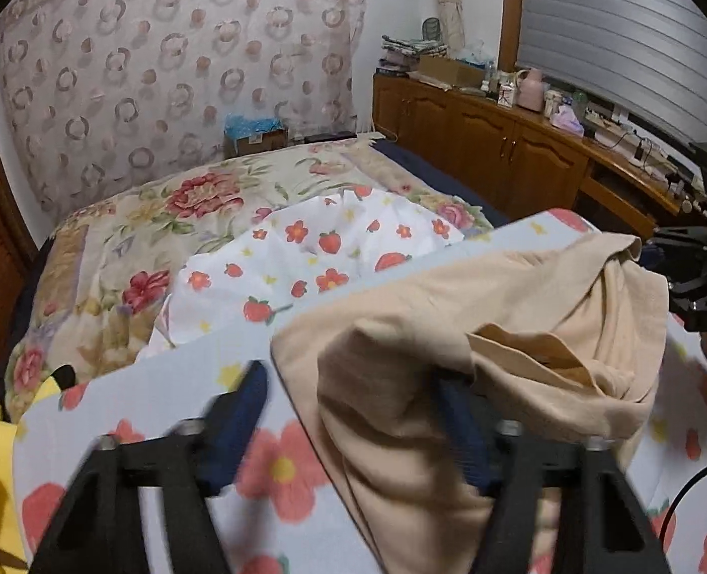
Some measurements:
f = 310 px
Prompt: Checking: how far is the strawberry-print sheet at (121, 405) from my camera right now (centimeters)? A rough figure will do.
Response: ~14 centimetres

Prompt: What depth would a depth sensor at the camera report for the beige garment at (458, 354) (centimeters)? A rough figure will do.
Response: ~10 centimetres

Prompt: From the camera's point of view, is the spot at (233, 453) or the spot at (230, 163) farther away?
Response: the spot at (230, 163)

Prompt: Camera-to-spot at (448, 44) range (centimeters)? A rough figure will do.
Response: ~141 centimetres

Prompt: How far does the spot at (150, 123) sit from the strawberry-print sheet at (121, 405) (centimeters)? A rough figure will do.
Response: ~172 centimetres

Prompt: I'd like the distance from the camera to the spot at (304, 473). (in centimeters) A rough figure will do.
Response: ~13 centimetres

